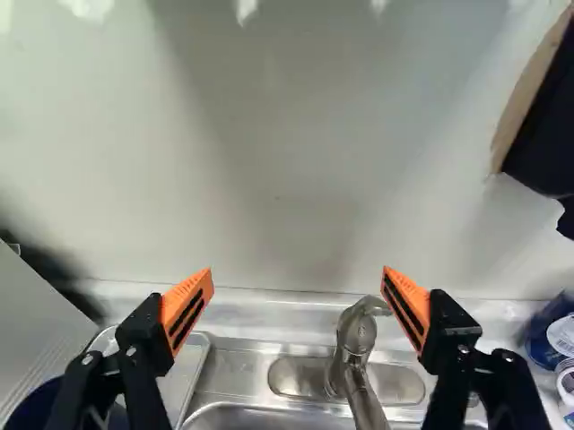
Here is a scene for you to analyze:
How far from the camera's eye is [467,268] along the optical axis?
333 mm

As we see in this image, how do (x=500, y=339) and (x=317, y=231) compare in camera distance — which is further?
(x=500, y=339)

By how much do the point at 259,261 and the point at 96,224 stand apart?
0.874 ft

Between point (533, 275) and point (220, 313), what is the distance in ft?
1.787

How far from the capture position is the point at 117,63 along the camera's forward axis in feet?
0.655

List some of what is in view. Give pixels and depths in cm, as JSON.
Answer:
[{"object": "tap", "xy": [356, 345], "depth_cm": 25.4}]

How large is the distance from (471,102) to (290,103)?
6.71 inches

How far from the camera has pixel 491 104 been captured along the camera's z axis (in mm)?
196

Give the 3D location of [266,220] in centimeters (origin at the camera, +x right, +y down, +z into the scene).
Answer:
(-4.1, -0.4, 30.5)

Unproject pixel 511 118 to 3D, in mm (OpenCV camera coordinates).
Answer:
(209, -102, 202)

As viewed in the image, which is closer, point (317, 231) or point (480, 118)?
point (480, 118)

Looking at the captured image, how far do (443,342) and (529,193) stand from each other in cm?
26.6

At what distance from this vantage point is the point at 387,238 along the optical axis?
308 mm

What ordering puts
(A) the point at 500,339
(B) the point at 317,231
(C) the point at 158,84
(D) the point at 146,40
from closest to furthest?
(D) the point at 146,40
(C) the point at 158,84
(B) the point at 317,231
(A) the point at 500,339

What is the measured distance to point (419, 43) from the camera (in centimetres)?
17.4

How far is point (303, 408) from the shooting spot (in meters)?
0.344

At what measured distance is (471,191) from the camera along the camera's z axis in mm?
253

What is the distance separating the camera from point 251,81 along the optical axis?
0.660 ft
